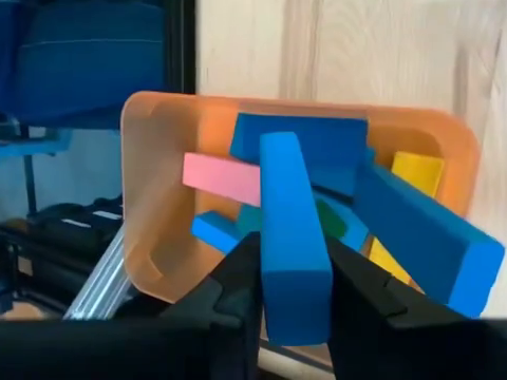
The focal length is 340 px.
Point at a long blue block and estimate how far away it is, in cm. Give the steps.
Position in the image: (296, 267)
Edge pixels: (261, 239), (323, 238)
Span in pixels = √((323 − 261)² + (239 − 238)²) = 62 px
Physical span ≈ 1.5 cm
Depth = focal length × physical span ÷ span in pixels = 340 × 1.5 ÷ 62 = 8.2 cm
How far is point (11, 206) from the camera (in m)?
1.914
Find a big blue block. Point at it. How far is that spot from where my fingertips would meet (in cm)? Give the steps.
Where the fingertips would meet: pixel (291, 247), depth ≈ 10.9 cm
Big blue block: pixel (213, 228), depth ≈ 23.5 cm
Ahead = object depth − fingertip depth = 23.5 − 10.9 = 12.6 cm
Right of the fingertips ≈ -4.1 cm
Down from the fingertips ≈ 0.9 cm
Distance = √(ahead² + right² + down²) = √(12.6² + (-4.1)² + 0.9²) = 13.3 cm
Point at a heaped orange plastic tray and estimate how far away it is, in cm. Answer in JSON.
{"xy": [173, 122], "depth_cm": 22.8}
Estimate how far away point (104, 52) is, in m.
0.596
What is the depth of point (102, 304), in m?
0.220
